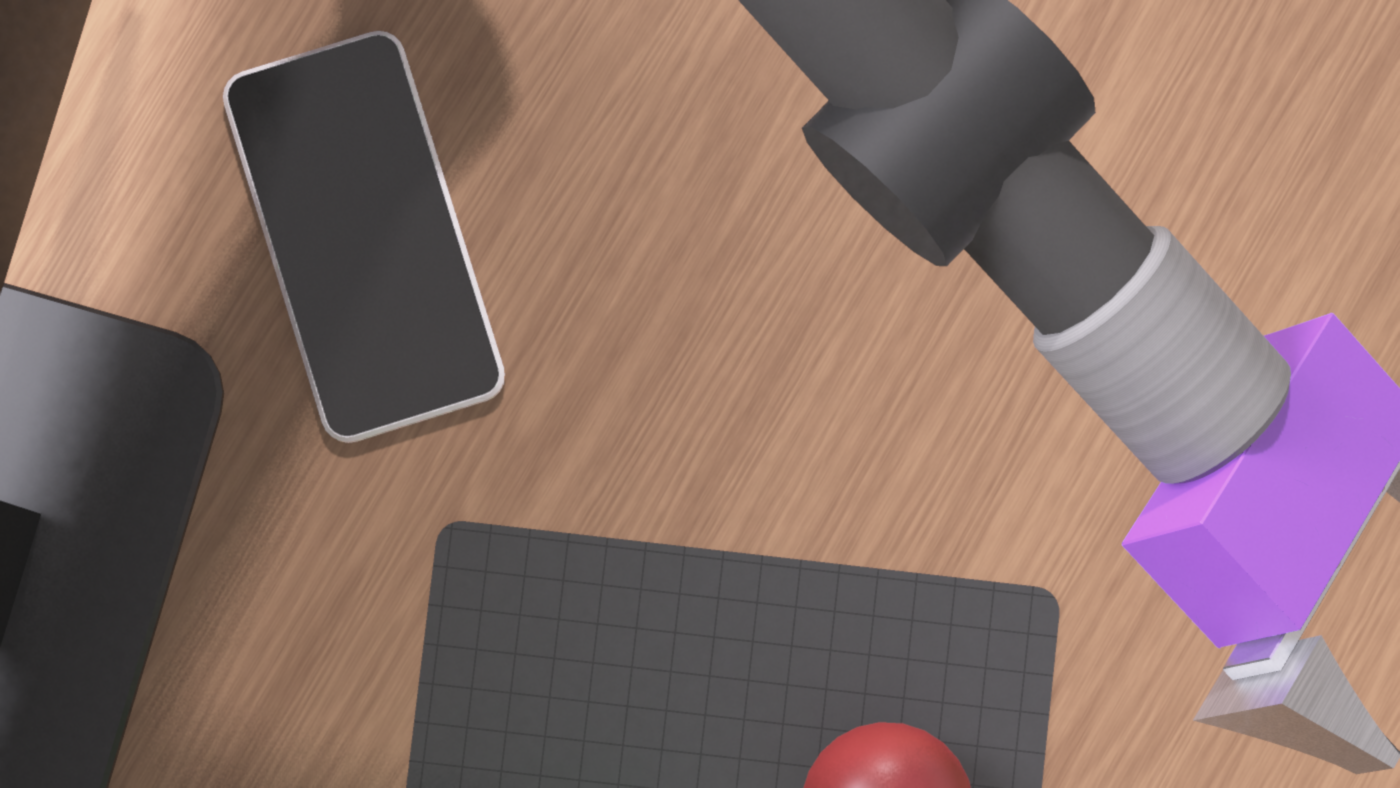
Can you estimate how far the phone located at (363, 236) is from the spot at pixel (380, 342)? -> I'd say 0.04 m.
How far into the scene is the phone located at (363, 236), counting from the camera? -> I'd estimate 1.27 m.
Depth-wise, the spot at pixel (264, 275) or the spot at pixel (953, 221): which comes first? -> Pretty sure it's the spot at pixel (953, 221).
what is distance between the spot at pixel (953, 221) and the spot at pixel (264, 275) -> approx 0.39 m
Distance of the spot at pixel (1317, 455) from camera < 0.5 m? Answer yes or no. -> No
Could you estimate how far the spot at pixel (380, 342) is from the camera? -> About 1.27 m.
